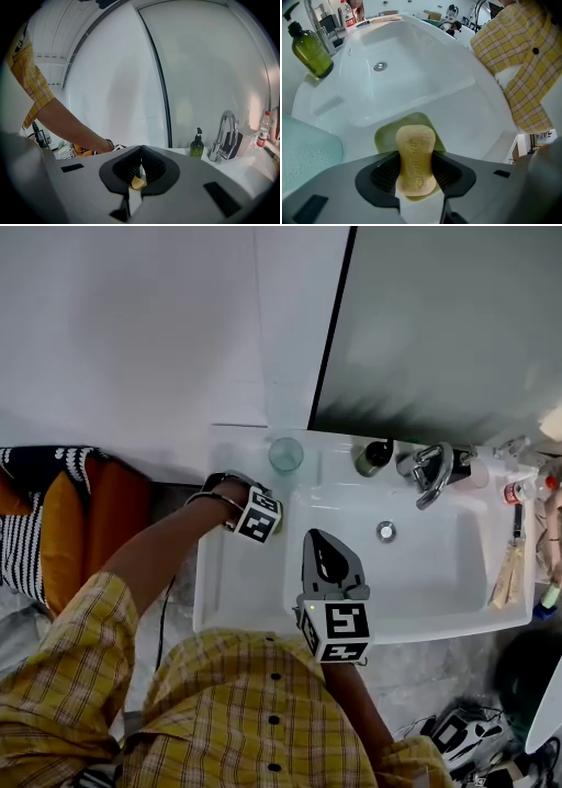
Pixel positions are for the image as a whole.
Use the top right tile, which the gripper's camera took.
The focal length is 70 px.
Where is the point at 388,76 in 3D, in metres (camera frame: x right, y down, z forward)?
(-0.135, -0.147, 0.277)

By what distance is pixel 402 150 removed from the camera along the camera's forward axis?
0.083m

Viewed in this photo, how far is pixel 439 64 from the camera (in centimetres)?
27.0

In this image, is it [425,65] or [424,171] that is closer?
[424,171]

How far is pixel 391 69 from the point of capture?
0.987ft

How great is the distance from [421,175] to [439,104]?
0.482 feet

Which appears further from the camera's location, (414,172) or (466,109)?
(466,109)

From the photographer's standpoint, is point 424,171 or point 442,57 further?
point 442,57

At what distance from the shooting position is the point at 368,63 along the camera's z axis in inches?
11.66

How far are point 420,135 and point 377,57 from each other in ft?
1.532

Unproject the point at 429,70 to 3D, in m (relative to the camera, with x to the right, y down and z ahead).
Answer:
(0.033, -0.166, 0.279)

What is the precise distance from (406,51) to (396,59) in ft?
0.271

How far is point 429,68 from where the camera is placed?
0.926ft

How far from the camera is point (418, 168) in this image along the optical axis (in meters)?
0.076

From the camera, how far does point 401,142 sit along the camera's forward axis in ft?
0.276

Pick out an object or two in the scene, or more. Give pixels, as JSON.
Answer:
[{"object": "green soap dish", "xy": [383, 138]}]

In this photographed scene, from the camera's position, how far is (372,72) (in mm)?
274

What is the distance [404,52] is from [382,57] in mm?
129
